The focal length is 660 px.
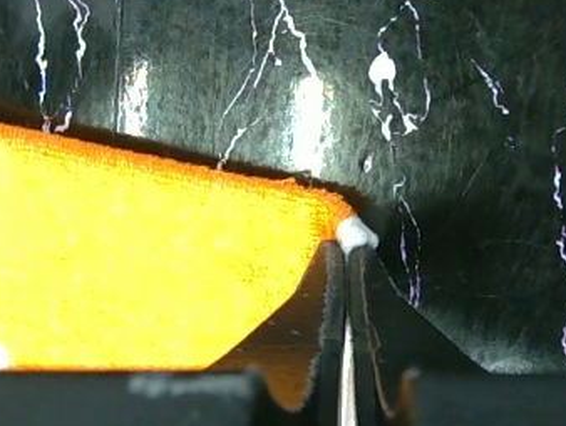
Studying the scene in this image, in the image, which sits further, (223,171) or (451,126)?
(223,171)

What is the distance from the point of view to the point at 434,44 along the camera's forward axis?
133mm

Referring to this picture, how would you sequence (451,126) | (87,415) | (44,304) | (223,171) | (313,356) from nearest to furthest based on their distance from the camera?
(87,415), (313,356), (451,126), (223,171), (44,304)

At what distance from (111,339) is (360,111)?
0.091 meters

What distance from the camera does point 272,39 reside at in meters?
0.148

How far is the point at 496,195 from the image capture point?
0.446 feet

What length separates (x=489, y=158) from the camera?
134 millimetres

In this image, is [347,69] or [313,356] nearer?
[313,356]

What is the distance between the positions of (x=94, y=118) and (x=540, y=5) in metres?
0.112

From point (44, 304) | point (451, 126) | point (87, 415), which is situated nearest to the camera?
point (87, 415)

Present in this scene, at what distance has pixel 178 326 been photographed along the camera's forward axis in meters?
0.171

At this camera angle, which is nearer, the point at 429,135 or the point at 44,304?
the point at 429,135

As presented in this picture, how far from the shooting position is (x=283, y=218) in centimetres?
15.3

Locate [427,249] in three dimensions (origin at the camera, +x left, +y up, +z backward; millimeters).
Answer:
(-33, -8, -145)

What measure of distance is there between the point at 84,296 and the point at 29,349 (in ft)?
0.098

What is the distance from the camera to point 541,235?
134 millimetres

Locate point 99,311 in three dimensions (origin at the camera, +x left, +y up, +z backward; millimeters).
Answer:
(47, -25, -178)

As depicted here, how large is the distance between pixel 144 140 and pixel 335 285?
0.249ft

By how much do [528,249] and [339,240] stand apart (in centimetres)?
4.1

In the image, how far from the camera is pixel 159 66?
161mm

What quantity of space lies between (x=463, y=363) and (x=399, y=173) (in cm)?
6.7

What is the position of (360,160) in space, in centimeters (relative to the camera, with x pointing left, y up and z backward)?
(-1.8, 1.2, -14.7)

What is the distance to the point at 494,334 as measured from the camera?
14.4 cm
